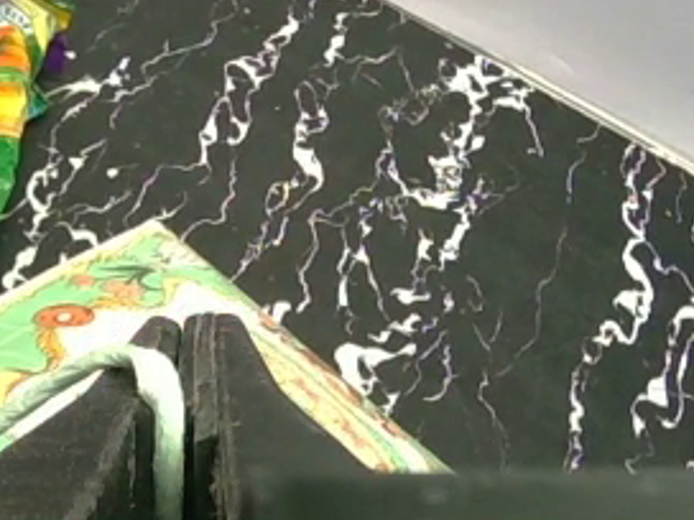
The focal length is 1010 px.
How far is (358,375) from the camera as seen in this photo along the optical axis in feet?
1.760

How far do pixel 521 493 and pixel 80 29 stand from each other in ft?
2.004

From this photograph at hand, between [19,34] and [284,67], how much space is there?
0.644 ft

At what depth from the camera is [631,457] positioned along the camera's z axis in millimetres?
572

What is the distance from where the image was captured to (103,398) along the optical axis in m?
0.104

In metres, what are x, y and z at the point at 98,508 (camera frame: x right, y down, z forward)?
(-0.019, 0.019, 0.076)

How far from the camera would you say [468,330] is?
1.905 feet

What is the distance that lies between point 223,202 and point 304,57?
0.142 m

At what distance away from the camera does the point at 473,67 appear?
71.2 centimetres

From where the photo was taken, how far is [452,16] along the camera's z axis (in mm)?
726

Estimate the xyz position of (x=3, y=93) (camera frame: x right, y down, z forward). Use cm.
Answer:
(-16.8, -8.2, 47.3)

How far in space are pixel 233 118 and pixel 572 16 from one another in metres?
0.262

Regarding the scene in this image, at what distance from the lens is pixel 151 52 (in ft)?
2.009

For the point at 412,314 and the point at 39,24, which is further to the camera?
the point at 412,314

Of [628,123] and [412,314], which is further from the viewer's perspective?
[628,123]

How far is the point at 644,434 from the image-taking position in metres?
0.584

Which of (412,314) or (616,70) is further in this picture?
(616,70)

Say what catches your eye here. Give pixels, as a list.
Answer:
- thin white string [164,391]
